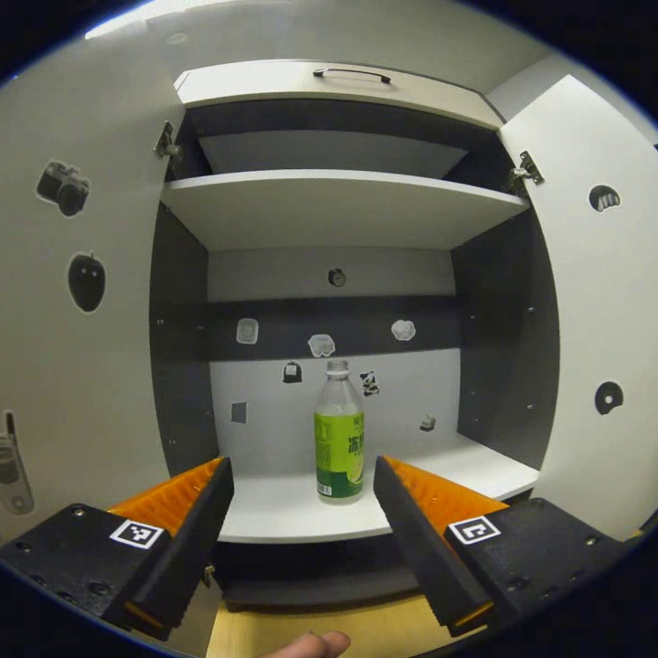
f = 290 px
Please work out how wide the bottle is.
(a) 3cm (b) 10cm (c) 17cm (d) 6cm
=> (d)
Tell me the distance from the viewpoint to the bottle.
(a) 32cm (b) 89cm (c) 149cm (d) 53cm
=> (a)
